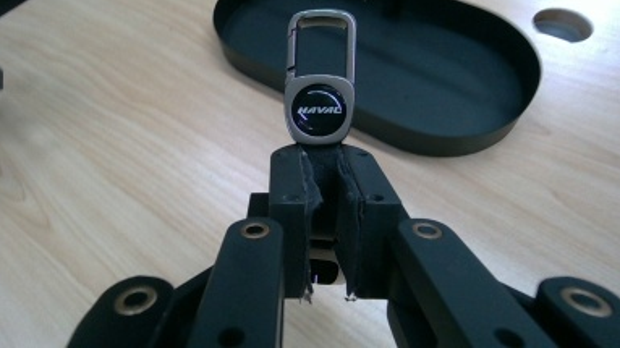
Prompt: For the quickest grab of the black oval tray at (x=447, y=65), should the gripper parked at the right or left edge of the picture be used?
Options: right | left
Response: right

Prompt: Suppose the planner mirrors the frame horizontally. Which side, left or right, holds the black oval tray at (x=447, y=65)?
Options: left | right
Response: left

